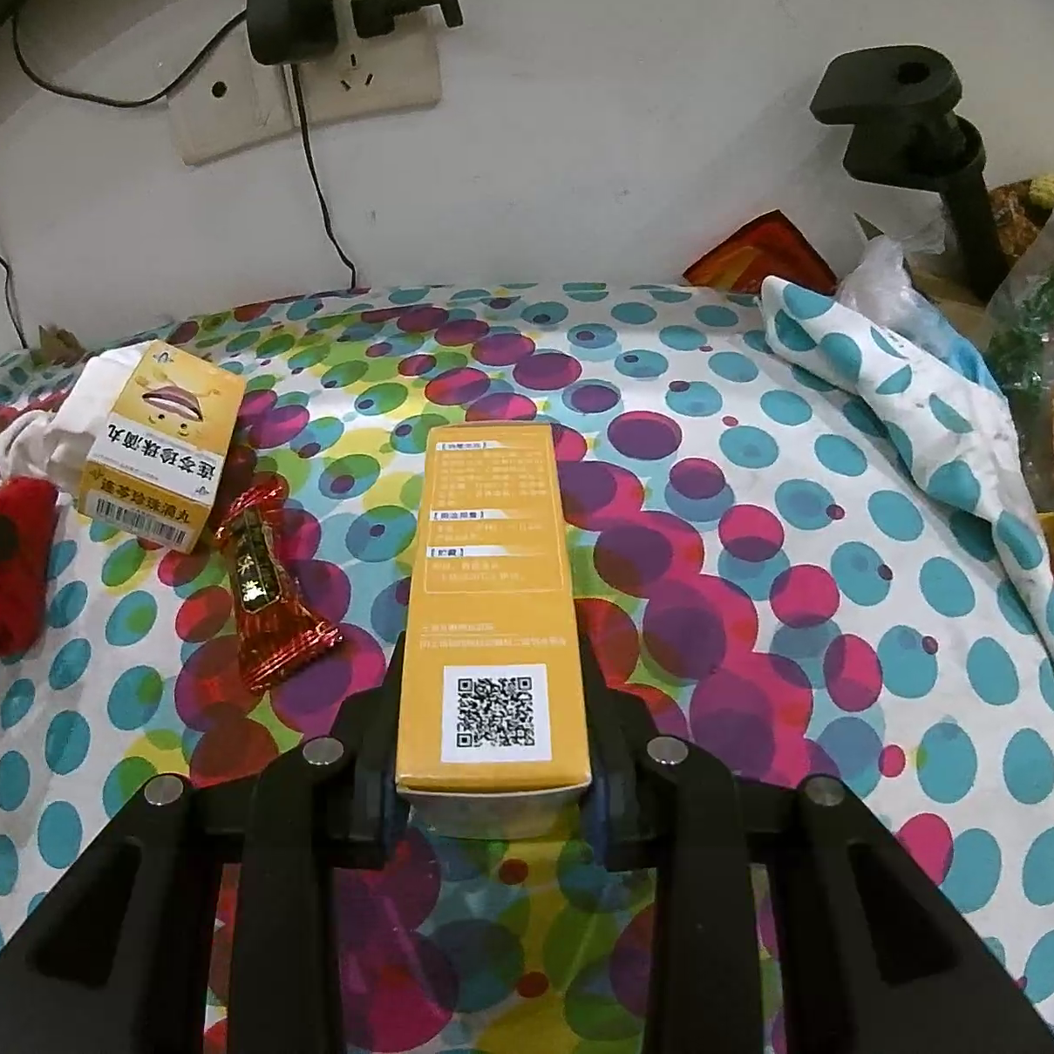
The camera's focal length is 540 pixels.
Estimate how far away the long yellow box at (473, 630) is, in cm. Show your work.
Actual span ≈ 2.9 cm
Endpoints: (405, 630), (577, 630)
Span in pixels = 577 - 405 = 172 px
Depth = focal length · actual span / span in pixels = 540 · 2.9 / 172 = 9.1 cm
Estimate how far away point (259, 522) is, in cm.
15.5
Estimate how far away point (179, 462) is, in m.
0.15
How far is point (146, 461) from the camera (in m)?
0.14
